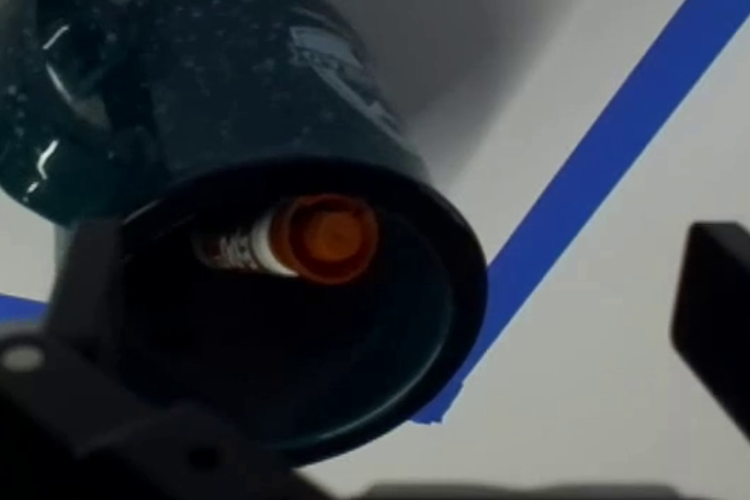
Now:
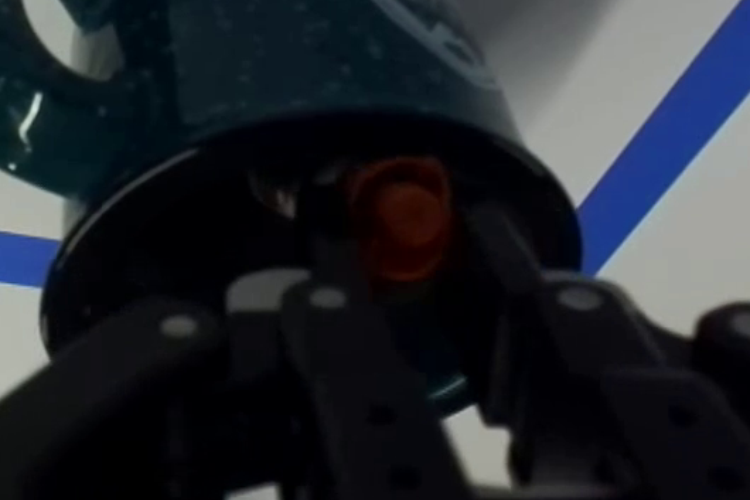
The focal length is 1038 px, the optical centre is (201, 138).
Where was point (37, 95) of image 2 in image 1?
[54, 140]
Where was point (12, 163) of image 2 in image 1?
[26, 196]
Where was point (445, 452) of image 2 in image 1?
on the gripper
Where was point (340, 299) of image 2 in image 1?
on the gripper
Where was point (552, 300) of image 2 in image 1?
on the gripper
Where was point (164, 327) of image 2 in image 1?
on the gripper
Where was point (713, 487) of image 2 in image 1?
on the gripper
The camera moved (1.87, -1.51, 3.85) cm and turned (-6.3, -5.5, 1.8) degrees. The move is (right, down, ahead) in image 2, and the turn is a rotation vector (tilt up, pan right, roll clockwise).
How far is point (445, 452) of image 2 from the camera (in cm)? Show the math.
In image 1: it moves with the camera, so can't triangulate
Estimated depth ≈ 9.3 cm
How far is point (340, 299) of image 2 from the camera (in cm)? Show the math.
In image 1: it moves with the camera, so can't triangulate
Estimated depth ≈ 12.8 cm
